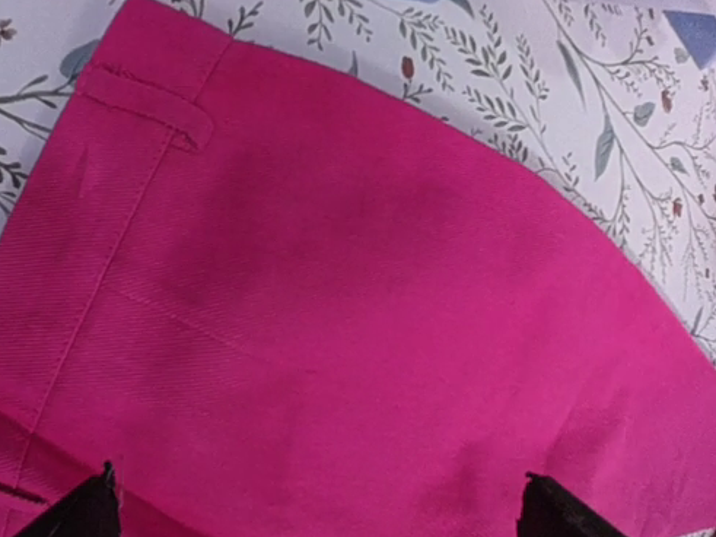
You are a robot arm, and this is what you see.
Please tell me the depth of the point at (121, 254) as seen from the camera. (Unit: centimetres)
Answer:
about 15.2cm
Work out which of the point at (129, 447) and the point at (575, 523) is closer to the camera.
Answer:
the point at (575, 523)
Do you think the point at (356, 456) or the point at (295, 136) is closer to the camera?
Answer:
the point at (295, 136)
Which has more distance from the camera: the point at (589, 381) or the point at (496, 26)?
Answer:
the point at (589, 381)
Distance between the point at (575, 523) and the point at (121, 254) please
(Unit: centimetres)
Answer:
about 14.8cm
